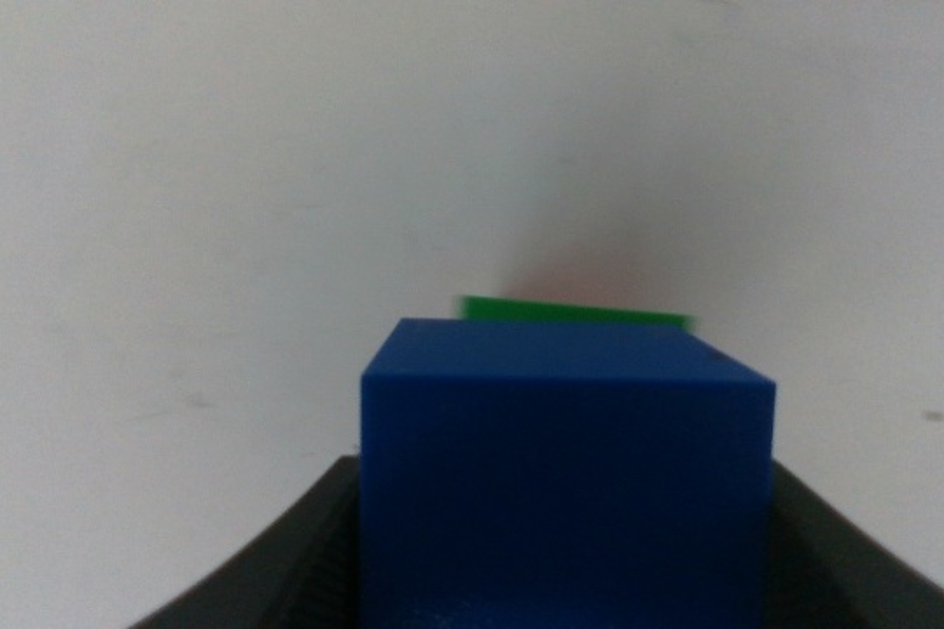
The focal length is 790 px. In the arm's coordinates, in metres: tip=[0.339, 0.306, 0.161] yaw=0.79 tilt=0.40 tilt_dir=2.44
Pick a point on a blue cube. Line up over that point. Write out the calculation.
Blue cube: at (565, 474)
Where the gripper would land: (547, 523)
Offset right in the image ≈ 0.003 m
Offset up in the image ≈ 0.008 m
Image right, in the arm's axes = (cos(yaw), sin(yaw)) = (cos(0.79), sin(0.79)) = (0.704, 0.710)
Image up, in the arm's axes = (-sin(yaw), cos(yaw)) = (-0.710, 0.704)
Move = offset right * image right + offset up * image up = 0.003 * (0.704, 0.710) + 0.008 * (-0.710, 0.704) = (-0.004, 0.008) m
Goal = tip + move = (0.339, 0.306) + (-0.004, 0.008) = (0.335, 0.314) m
Length of the move = sqrt((-0.004)^2 + 0.008^2) = 0.009 m
Already lined up (within 0.02 m)? 0.009 < 0.02, so yes
